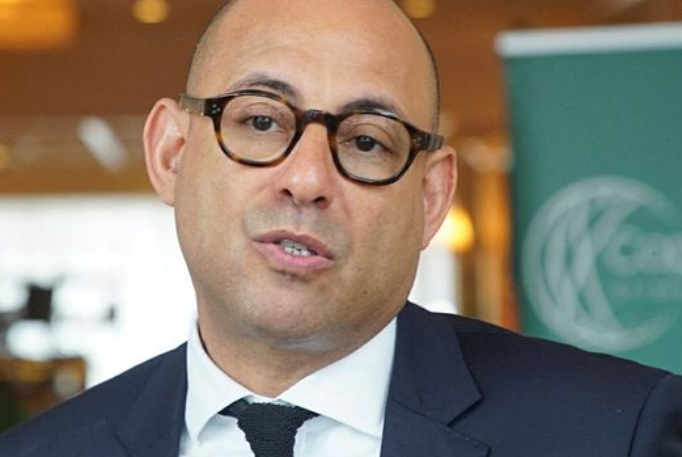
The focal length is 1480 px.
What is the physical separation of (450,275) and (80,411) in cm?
1464

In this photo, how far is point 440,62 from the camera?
1218cm

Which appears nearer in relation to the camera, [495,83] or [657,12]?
[657,12]

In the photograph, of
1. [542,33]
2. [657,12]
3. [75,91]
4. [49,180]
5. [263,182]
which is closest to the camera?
[263,182]

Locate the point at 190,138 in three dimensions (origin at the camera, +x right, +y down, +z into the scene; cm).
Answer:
(-16, -10, 161)

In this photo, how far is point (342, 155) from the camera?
5.00ft

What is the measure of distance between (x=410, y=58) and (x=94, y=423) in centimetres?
58

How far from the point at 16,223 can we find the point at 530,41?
17.6 metres

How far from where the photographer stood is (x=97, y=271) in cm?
2039

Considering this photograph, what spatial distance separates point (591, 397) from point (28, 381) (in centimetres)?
803

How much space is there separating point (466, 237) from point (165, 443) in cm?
1364

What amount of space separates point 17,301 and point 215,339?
12625 millimetres

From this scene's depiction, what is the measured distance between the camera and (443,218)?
1713mm

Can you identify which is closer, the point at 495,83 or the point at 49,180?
the point at 495,83

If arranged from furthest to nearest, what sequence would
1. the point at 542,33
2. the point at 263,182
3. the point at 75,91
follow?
the point at 75,91
the point at 542,33
the point at 263,182

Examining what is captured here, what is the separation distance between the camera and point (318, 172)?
4.88ft

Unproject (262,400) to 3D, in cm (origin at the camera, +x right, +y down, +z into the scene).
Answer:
(-9, 19, 164)

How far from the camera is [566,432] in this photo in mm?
1545

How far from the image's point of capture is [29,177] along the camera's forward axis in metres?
18.8

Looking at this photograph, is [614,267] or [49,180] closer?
[614,267]

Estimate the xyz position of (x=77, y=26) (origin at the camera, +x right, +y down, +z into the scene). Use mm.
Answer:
(-1978, -1516, 11046)

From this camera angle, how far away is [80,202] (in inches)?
777

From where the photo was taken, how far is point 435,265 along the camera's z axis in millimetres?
17346
